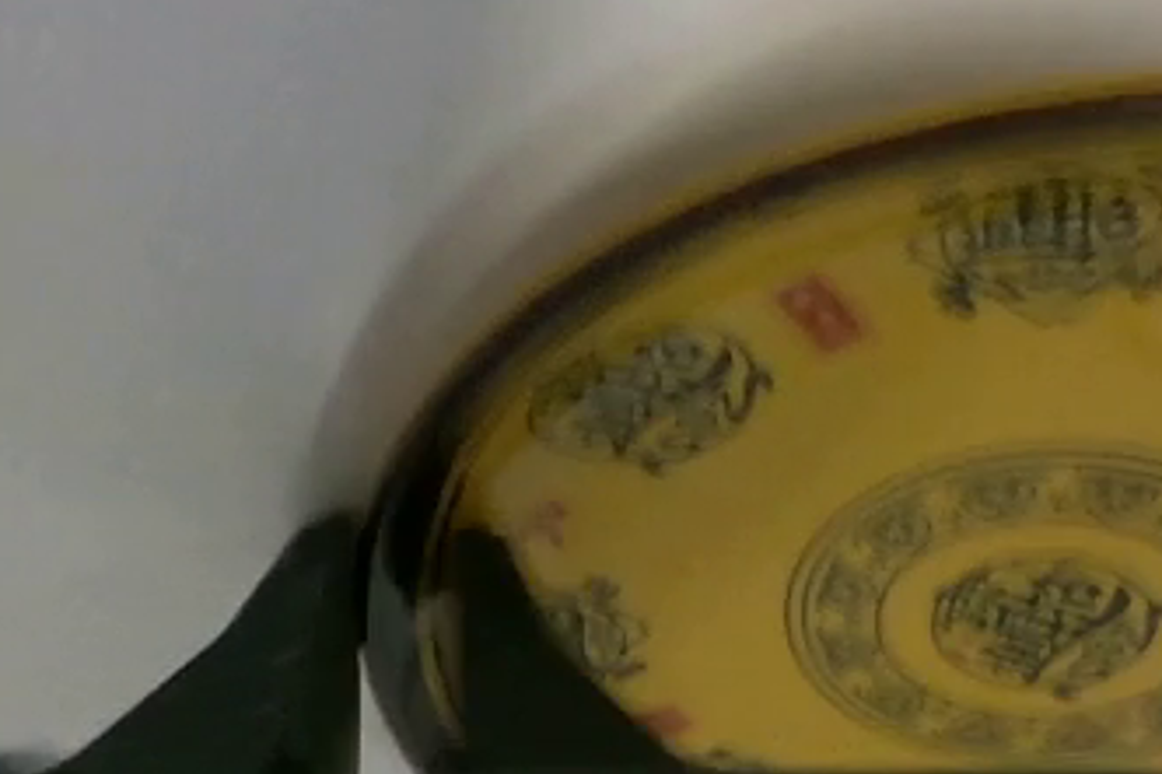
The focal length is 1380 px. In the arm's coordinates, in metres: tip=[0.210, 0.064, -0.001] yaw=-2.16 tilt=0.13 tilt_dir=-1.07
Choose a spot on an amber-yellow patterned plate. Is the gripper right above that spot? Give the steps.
Amber-yellow patterned plate: at (1076, 565)
Where the gripper would land: (430, 561)
Offset right in the image ~ 0.067 m
Offset up in the image ~ 0.005 m
Image right, in the arm's axes = (cos(yaw), sin(yaw)) = (cos(-2.16), sin(-2.16)) = (-0.556, -0.831)
Image up, in the arm's axes = (-sin(yaw), cos(yaw)) = (0.831, -0.556)
Move = offset right * image right + offset up * image up = 0.067 * (-0.556, -0.831) + 0.005 * (0.831, -0.556) = (-0.033, -0.058) m
New position = tip + move = (0.210, 0.064) + (-0.033, -0.058) = (0.177, 0.006) m
Length of the move = sqrt((-0.033)**2 + (-0.058)**2) = 0.067 m
Lined up (within 0.02 m)? 0.067 >= 0.02, so no
